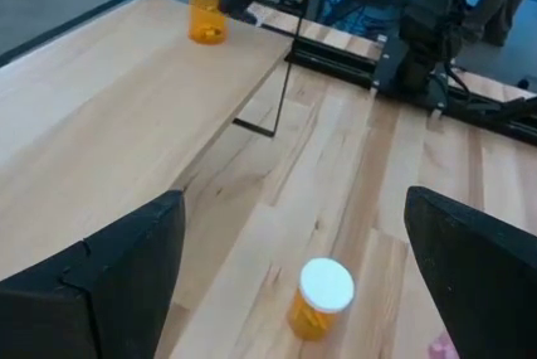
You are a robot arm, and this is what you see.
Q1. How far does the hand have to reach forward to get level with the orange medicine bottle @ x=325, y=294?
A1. approx. 0.164m

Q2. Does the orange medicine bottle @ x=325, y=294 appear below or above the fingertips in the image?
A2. below

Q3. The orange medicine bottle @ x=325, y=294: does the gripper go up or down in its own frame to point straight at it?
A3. down

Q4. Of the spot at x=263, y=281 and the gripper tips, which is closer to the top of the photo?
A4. the gripper tips

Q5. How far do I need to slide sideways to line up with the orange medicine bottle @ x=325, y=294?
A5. right by 0.042m

